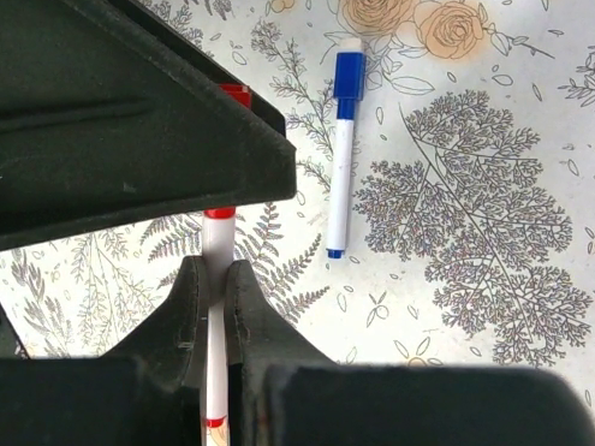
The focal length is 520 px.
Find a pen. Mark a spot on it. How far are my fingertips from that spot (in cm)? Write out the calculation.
Where the fingertips would meet: pixel (220, 270), depth ≈ 14.9 cm
Pen: pixel (347, 85), depth ≈ 25.8 cm
Ahead = object depth − fingertip depth = 25.8 − 14.9 = 10.9 cm
Right of the fingertips ≈ 6.3 cm
Down from the fingertips ≈ -7.8 cm
Distance = √(ahead² + right² + down²) = √(10.9² + 6.3² + (-7.8)²) = 14.8 cm
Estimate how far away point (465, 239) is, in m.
0.246
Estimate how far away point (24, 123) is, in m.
0.103
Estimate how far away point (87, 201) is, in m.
0.113
